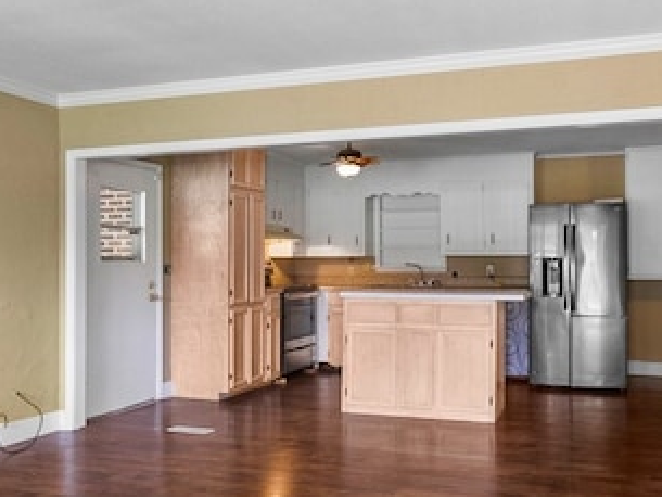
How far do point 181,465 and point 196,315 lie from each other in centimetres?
208

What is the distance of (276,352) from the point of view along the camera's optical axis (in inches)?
269

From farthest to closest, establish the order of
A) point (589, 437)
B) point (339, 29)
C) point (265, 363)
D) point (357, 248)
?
point (357, 248)
point (265, 363)
point (589, 437)
point (339, 29)

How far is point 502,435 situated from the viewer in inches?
184

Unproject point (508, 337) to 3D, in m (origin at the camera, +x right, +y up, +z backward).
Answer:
(1.87, -0.92, -7.04)

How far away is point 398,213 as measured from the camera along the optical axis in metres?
7.94

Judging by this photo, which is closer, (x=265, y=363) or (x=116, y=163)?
(x=116, y=163)

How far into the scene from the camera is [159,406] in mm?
5910

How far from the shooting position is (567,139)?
252 inches

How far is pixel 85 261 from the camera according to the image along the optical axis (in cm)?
530

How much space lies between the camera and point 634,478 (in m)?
3.71

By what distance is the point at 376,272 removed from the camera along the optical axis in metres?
7.96

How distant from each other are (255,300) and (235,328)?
1.33ft

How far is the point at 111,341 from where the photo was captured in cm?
569

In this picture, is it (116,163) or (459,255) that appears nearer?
(116,163)

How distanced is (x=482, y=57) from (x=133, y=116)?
8.30 ft

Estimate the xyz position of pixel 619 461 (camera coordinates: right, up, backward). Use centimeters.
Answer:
(174, -128, -403)

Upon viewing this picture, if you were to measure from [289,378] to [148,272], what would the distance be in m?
1.91

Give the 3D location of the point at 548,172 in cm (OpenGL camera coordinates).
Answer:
(235, 82, -720)

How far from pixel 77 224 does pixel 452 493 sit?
3282mm

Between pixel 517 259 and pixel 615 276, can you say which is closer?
pixel 615 276

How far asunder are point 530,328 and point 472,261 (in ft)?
4.38

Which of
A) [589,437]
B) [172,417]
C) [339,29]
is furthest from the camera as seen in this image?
[172,417]
